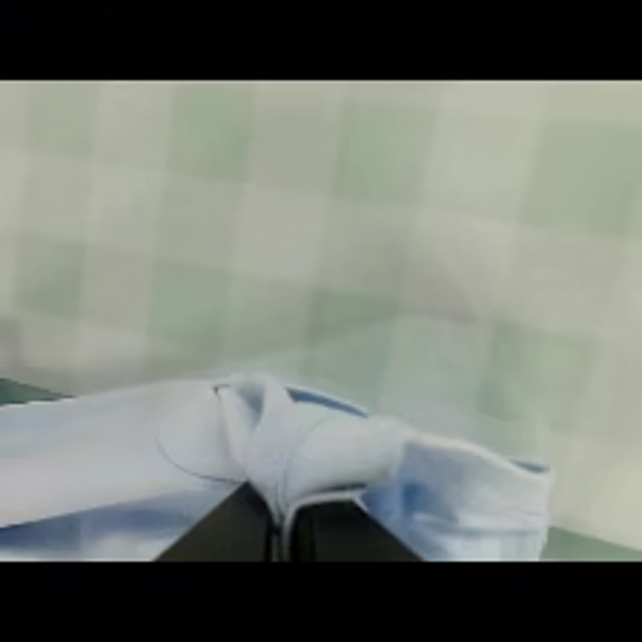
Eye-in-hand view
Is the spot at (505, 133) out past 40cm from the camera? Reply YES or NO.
NO
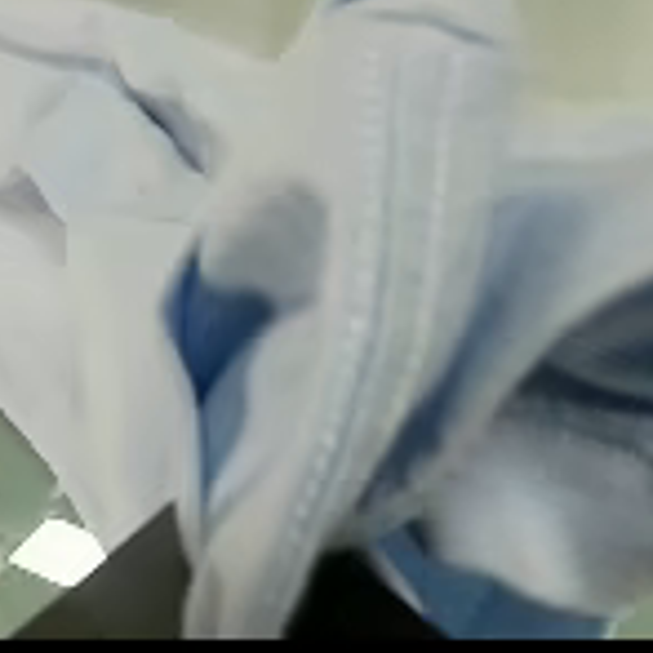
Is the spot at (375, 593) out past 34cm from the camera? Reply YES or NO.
NO
